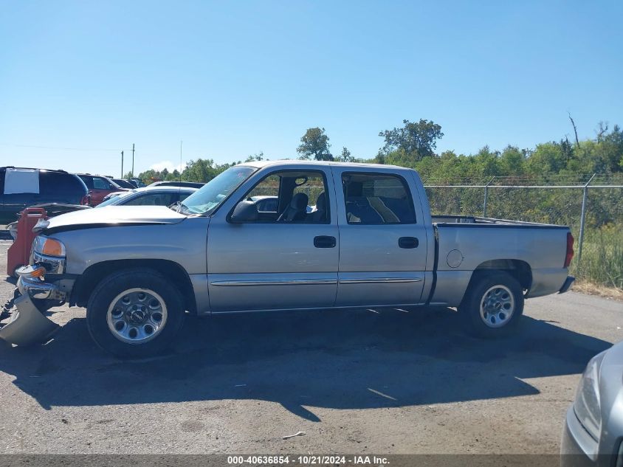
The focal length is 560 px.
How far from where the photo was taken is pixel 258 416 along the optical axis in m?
4.27

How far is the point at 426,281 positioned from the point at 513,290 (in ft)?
3.89

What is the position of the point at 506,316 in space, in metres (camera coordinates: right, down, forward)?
(2.30, 0.99, 6.66)

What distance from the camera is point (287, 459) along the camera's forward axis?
362cm

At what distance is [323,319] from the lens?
7.23 meters

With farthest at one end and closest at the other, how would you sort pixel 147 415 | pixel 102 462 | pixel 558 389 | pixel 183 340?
pixel 183 340 → pixel 558 389 → pixel 147 415 → pixel 102 462

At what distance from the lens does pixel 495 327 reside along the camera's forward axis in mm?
6604

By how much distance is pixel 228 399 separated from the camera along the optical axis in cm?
456

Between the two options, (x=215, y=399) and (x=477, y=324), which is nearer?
(x=215, y=399)

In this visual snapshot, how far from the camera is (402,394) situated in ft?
15.7

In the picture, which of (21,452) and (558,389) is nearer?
(21,452)

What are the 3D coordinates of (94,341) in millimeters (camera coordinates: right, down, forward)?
(-2241, 1119, 5802)

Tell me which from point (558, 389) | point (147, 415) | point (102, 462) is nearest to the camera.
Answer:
point (102, 462)

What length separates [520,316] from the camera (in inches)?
266

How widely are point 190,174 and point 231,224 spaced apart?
3300cm

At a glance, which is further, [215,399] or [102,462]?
[215,399]

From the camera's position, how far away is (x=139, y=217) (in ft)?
18.6

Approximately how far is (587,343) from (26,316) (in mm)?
6095

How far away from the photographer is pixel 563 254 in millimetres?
6814

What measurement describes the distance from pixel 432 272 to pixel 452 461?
9.31 ft

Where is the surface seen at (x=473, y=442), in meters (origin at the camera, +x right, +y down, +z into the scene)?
(1.14, 1.48, 3.97)

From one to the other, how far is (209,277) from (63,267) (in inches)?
53.1

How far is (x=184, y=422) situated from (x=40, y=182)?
14372mm
